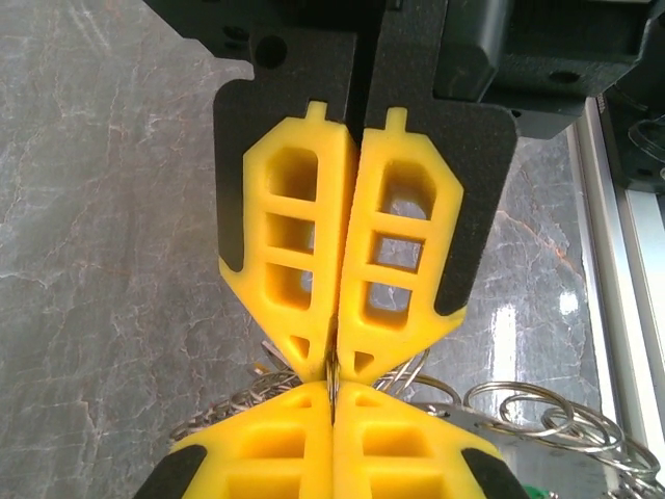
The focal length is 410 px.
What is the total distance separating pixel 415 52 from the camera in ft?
0.214

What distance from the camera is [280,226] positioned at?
0.087 meters

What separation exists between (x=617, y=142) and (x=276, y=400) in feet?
1.143

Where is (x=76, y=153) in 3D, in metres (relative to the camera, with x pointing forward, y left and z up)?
(0.312, 0.194, 0.075)

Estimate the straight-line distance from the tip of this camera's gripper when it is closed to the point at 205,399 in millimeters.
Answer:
156

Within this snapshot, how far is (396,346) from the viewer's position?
3.36 inches

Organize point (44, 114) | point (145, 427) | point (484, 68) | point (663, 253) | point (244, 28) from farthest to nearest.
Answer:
point (44, 114), point (663, 253), point (145, 427), point (244, 28), point (484, 68)

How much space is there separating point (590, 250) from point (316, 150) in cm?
27.2

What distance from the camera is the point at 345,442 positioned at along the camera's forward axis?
6.5 cm

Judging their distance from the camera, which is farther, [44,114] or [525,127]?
[44,114]

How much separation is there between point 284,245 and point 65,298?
0.748 feet

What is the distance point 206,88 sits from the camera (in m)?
0.350

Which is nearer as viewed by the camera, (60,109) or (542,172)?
(542,172)

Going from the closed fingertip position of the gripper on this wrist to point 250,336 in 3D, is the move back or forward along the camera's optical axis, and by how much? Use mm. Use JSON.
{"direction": "forward", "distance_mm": 150}

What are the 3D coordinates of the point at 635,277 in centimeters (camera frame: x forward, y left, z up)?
(26.8, -20.4, -1.8)

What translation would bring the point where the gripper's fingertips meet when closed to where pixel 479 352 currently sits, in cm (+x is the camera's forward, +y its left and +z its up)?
(14.7, -8.9, -2.6)

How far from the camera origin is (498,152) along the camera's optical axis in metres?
0.067

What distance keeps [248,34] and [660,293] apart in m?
0.299

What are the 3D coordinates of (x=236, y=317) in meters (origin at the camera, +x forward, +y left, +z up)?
(0.249, 0.055, -0.041)

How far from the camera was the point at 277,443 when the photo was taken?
73mm

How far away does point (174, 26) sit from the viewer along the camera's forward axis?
0.090 metres

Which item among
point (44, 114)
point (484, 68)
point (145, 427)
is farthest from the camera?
point (44, 114)

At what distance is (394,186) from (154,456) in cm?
20.4

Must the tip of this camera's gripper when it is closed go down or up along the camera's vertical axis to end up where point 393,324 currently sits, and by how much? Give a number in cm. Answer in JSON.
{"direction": "up", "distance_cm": 1.9}

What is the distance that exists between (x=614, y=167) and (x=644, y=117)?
0.053m

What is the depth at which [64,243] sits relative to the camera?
0.273m

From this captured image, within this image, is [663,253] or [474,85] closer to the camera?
[474,85]
